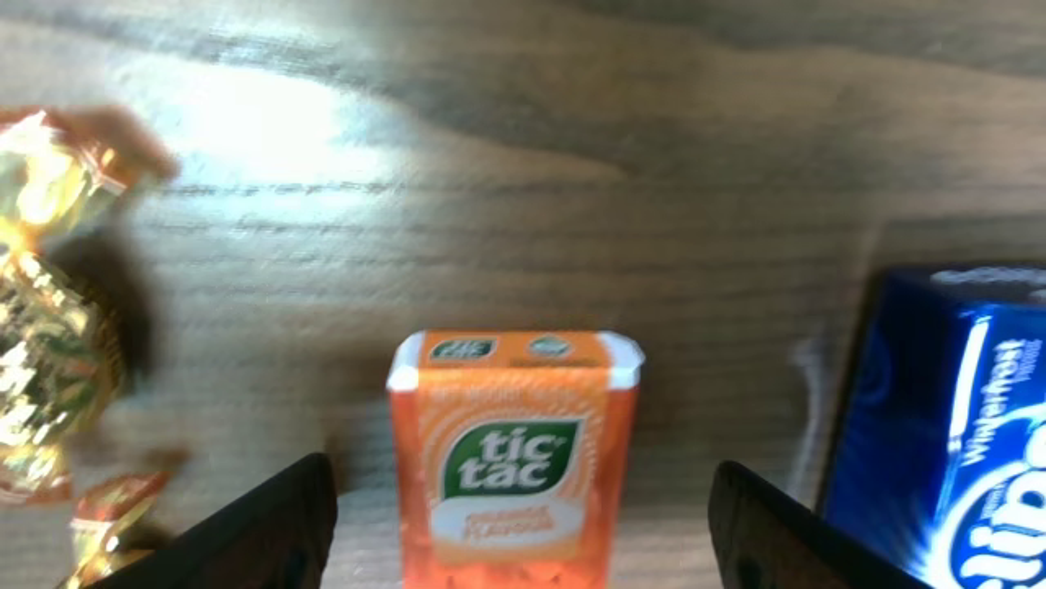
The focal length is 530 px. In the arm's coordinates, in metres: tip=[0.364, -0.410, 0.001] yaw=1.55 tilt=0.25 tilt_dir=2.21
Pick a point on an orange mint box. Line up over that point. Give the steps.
Orange mint box: at (515, 458)
Where the gripper would land: (512, 492)
Offset right in the image ≈ 0.000 m
Offset up in the image ≈ 0.013 m
Image right, in the arm's axes = (cos(yaw), sin(yaw)) = (cos(1.55), sin(1.55)) = (0.021, 1.000)
Image up, in the arm's axes = (-sin(yaw), cos(yaw)) = (-1.000, 0.021)
Move = offset right * image right + offset up * image up = 0.000 * (0.021, 1.000) + 0.013 * (-1.000, 0.021) = (-0.013, 0.000) m
Target = tip + move = (0.364, -0.410) + (-0.013, 0.000) = (0.351, -0.410) m
Length of the move = sqrt((-0.013)^2 + 0.000^2) = 0.013 m
Lined up before the move (within 0.02 m)? 0.013 < 0.02, so yes
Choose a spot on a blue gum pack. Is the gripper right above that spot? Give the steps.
Blue gum pack: at (958, 427)
Where the gripper would land: (512, 492)
Offset right in the image ≈ 0.068 m
Offset up in the image ≈ 0.018 m
Image right, in the arm's axes = (cos(yaw), sin(yaw)) = (cos(1.55), sin(1.55)) = (0.021, 1.000)
Image up, in the arm's axes = (-sin(yaw), cos(yaw)) = (-1.000, 0.021)
Move = offset right * image right + offset up * image up = 0.068 * (0.021, 1.000) + 0.018 * (-1.000, 0.021) = (-0.017, 0.068) m
Target = tip + move = (0.364, -0.410) + (-0.017, 0.068) = (0.347, -0.342) m
Length of the move = sqrt((-0.017)^2 + 0.068^2) = 0.070 m
Lined up (within 0.02 m)? 0.070 >= 0.02, so no
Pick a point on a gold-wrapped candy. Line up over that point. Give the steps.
Gold-wrapped candy: at (48, 360)
Where the gripper would land: (512, 492)
Offset right in the image ≈ -0.070 m
Offset up in the image ≈ 0.031 m
Image right, in the arm's axes = (cos(yaw), sin(yaw)) = (cos(1.55), sin(1.55)) = (0.021, 1.000)
Image up, in the arm's axes = (-sin(yaw), cos(yaw)) = (-1.000, 0.021)
Move = offset right * image right + offset up * image up = -0.070 * (0.021, 1.000) + 0.031 * (-1.000, 0.021) = (-0.032, -0.069) m
Target = tip + move = (0.364, -0.410) + (-0.032, -0.069) = (0.332, -0.479) m
Length of the move = sqrt((-0.032)^2 + (-0.069)^2) = 0.076 m
Lined up before the move (within 0.02 m)? 0.076 >= 0.02, so no
